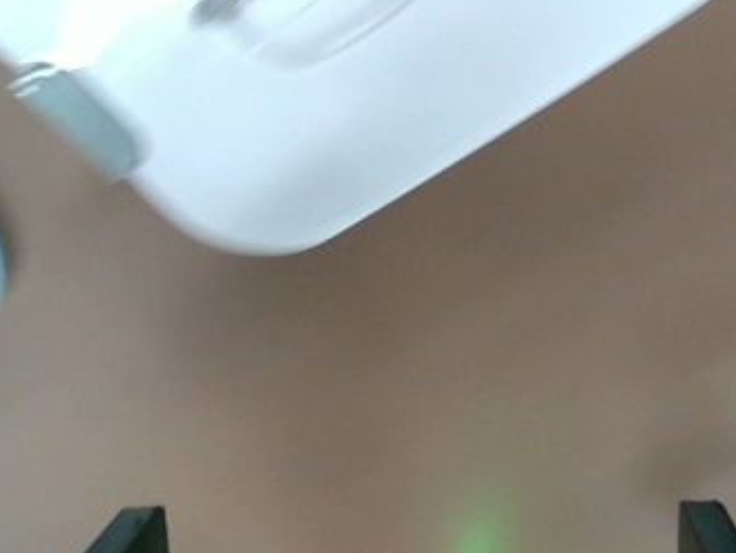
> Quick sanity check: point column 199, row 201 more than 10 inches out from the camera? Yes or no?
Yes
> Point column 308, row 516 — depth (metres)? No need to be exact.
0.86 metres
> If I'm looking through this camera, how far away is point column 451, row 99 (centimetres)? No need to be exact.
38 centimetres
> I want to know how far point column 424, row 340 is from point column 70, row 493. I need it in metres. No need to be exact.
0.44 metres
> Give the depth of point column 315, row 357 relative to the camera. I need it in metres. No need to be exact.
0.72 metres
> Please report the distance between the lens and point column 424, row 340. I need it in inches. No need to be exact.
27 inches
